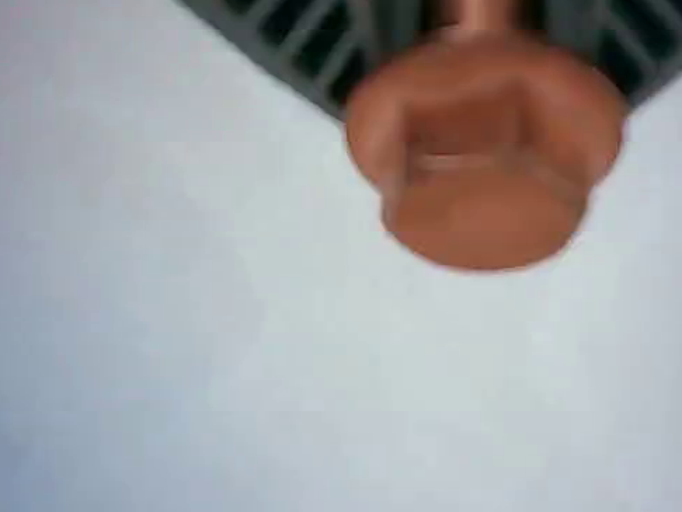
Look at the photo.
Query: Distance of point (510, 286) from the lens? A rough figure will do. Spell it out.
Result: twenty-one centimetres
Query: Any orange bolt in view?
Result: yes
